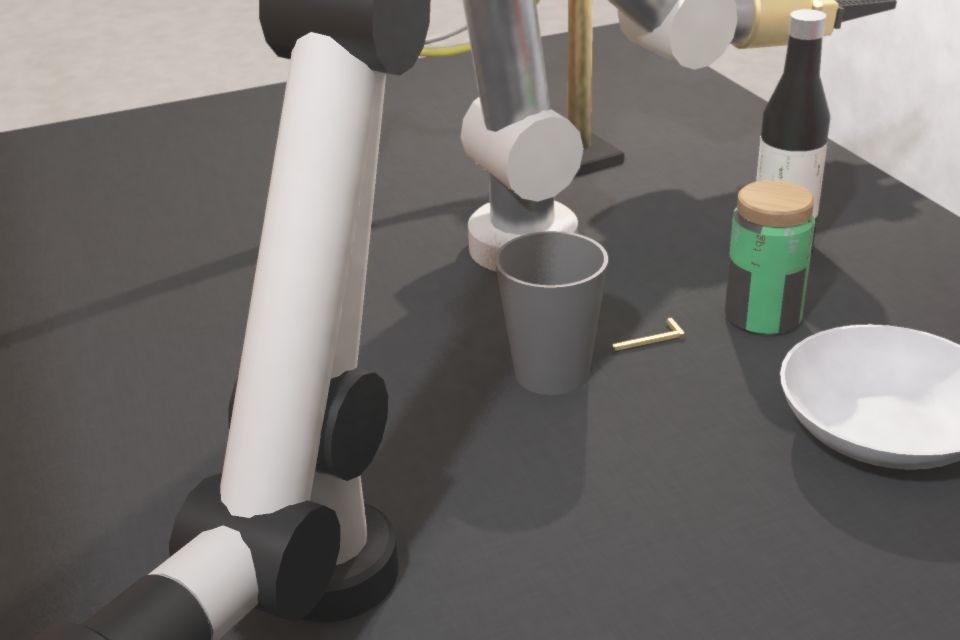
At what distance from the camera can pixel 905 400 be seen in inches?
36.08

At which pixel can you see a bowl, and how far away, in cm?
(878, 394), 92.4 cm

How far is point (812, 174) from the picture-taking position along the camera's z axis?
106.6 cm

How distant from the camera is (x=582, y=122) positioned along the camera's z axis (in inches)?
50.87

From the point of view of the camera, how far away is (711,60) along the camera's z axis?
1.147 meters

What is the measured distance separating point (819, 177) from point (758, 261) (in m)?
0.160

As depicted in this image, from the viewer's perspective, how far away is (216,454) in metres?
0.900

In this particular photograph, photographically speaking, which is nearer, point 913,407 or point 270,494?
point 270,494

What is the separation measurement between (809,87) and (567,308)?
330 millimetres

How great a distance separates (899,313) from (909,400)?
0.450ft

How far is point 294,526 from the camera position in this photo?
2.080ft

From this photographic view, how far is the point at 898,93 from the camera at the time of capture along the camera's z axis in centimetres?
167.9

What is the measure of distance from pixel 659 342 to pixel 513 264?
155mm

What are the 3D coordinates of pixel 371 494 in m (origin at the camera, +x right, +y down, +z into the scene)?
(-0.080, 0.128, 0.854)

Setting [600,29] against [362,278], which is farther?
[600,29]

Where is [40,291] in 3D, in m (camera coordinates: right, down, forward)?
(-0.424, -0.027, 1.120)

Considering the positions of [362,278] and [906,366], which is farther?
[906,366]

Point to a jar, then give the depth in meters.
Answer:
[769,257], 0.961 meters

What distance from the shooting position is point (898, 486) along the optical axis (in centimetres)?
83.9
